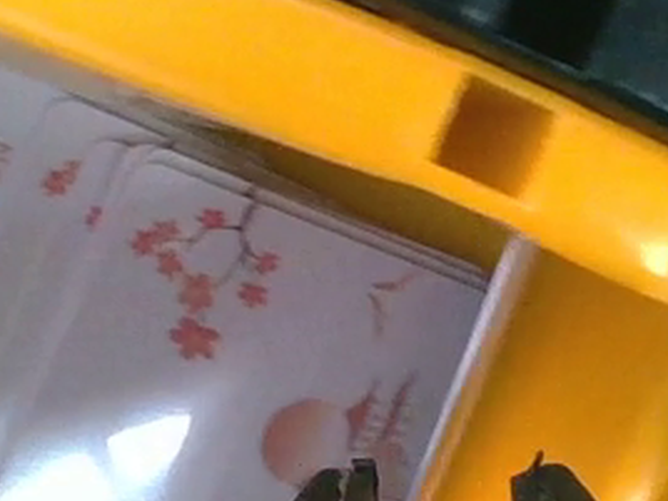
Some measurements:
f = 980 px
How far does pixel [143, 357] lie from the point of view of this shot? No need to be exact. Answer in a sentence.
The camera sees pixel [143, 357] at a depth of 13 cm.

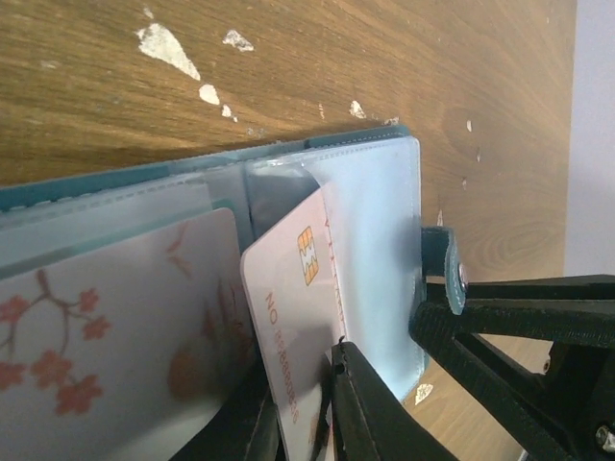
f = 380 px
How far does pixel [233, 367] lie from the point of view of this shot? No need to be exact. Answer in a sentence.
The camera sees pixel [233, 367] at a depth of 8 cm.

